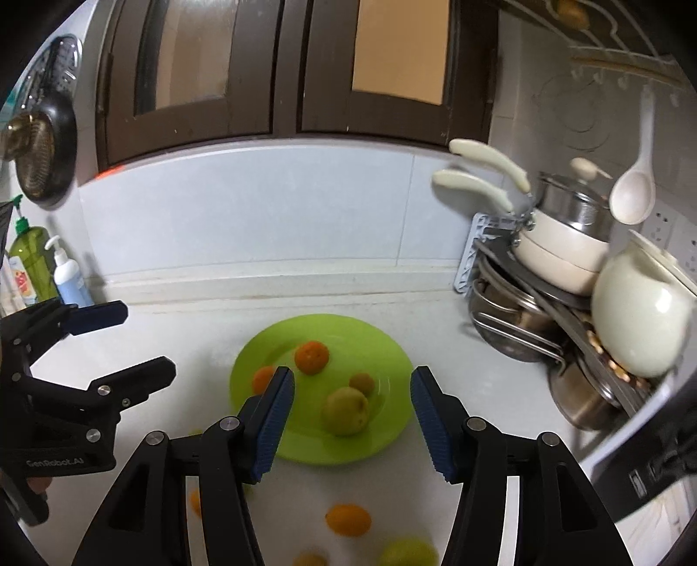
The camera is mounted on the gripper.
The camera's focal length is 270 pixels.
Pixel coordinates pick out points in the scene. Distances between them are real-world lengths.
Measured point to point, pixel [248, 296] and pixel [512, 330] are 418 mm apart.
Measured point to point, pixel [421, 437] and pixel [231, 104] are 541 mm apart.
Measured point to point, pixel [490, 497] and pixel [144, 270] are 538 mm apart.
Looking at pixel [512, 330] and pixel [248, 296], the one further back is pixel [248, 296].
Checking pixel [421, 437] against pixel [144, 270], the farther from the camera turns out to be pixel [144, 270].
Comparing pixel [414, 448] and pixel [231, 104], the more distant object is pixel [231, 104].
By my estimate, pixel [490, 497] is 44 mm from the camera.
